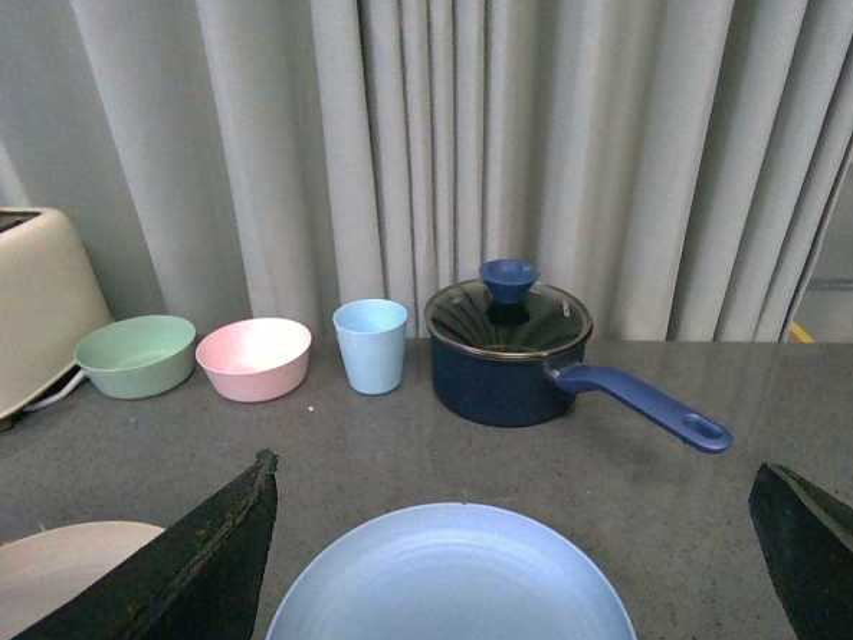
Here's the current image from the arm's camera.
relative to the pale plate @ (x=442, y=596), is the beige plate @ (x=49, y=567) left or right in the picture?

left

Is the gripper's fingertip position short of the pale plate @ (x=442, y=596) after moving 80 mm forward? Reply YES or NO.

YES

